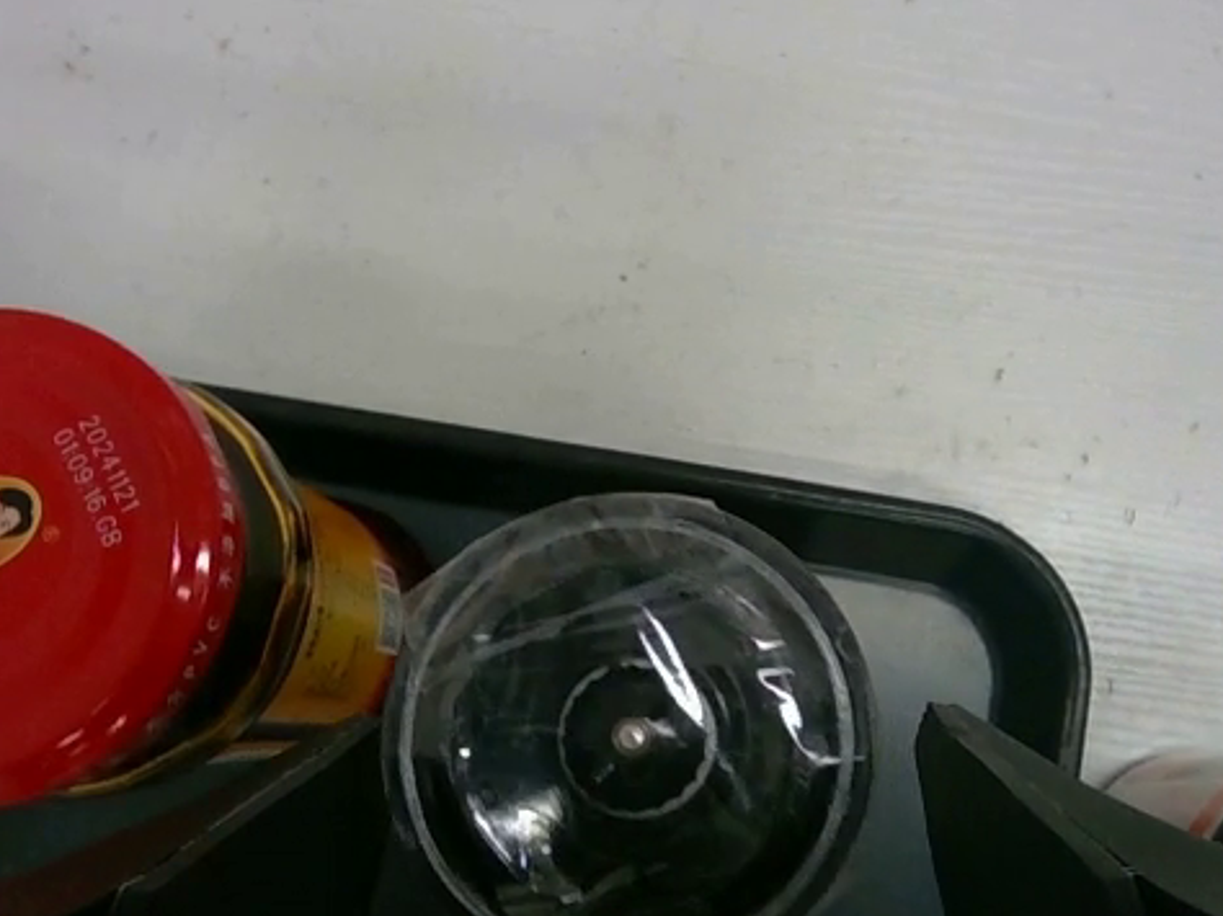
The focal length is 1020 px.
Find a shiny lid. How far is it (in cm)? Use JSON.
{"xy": [628, 723], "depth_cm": 12.6}
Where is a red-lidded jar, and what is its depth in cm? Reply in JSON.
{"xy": [107, 594], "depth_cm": 12.6}
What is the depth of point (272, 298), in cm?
27.5
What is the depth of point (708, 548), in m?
0.128
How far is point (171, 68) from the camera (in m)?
0.284
